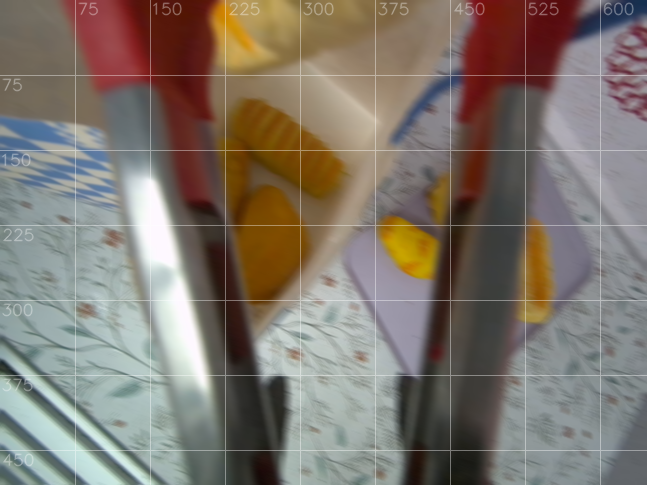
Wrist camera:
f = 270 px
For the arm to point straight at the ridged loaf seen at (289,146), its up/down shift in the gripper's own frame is 1.3 in up.
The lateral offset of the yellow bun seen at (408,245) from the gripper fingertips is 3.5 in right.
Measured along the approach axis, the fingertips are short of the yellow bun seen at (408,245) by 9.7 in.
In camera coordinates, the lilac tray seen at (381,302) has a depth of 14.7 in.
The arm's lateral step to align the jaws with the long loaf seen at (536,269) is 11.1 in right.
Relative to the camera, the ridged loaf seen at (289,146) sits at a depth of 12.4 in.
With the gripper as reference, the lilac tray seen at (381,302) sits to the right.
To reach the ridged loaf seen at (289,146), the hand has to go left.
